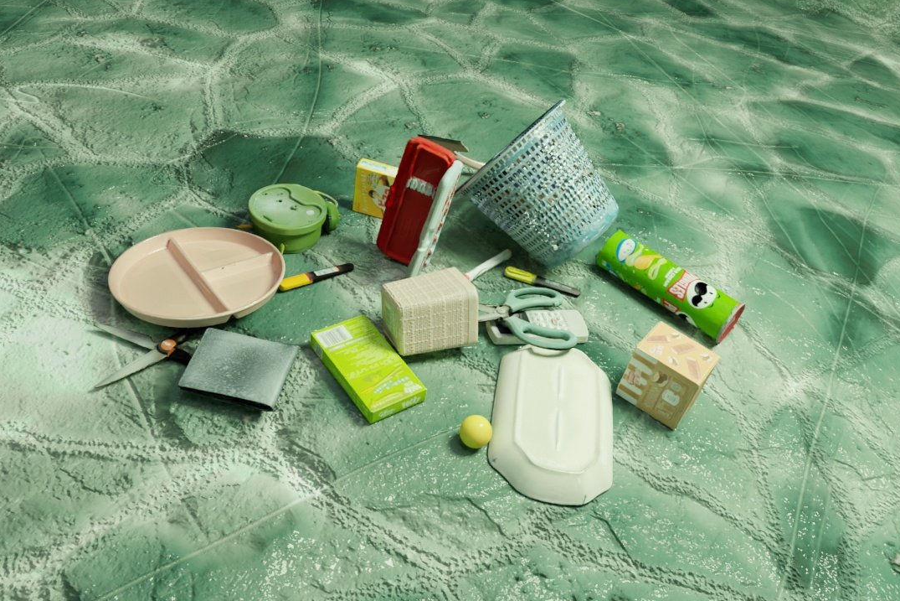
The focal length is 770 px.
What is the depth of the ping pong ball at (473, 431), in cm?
94.5
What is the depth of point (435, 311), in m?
1.000
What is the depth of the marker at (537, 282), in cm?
120.9
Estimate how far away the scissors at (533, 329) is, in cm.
111.2
